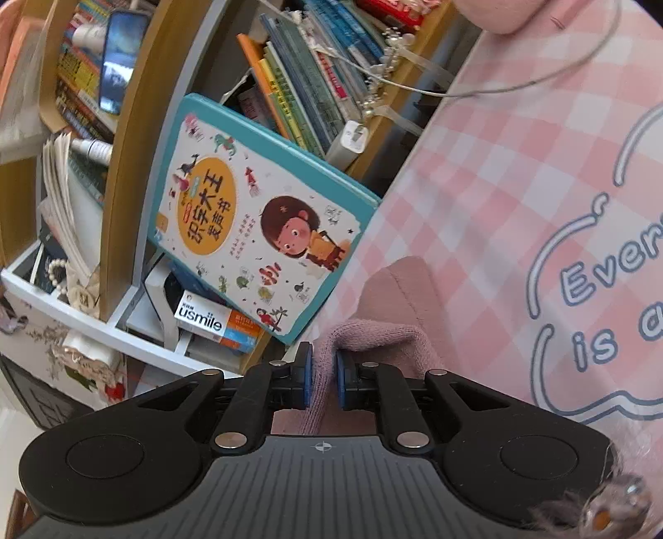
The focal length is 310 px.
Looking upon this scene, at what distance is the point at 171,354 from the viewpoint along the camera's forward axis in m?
0.496

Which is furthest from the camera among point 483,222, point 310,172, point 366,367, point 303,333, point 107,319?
point 107,319

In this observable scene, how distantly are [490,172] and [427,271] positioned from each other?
0.255 ft

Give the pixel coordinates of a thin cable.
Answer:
(539, 79)

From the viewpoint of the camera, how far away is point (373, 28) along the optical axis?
290 millimetres

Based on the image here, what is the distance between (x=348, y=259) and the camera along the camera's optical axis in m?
0.337

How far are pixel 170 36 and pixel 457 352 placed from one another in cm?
42.6

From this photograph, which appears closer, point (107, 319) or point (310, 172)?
point (310, 172)

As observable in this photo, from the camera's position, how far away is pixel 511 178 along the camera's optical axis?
0.482 ft

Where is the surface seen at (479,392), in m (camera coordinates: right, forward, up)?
(0.043, 0.072, -0.032)

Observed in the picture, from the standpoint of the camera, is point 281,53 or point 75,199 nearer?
point 281,53

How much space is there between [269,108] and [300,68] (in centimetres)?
6.7

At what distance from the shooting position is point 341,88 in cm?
33.6

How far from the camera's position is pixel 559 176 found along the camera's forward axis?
4.42 inches

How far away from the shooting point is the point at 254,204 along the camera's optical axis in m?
0.346

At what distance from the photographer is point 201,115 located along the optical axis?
0.313 m

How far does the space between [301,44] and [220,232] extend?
0.266m

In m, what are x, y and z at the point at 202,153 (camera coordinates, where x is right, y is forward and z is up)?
(-0.145, 0.336, 0.150)

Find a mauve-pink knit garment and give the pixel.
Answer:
(398, 290)
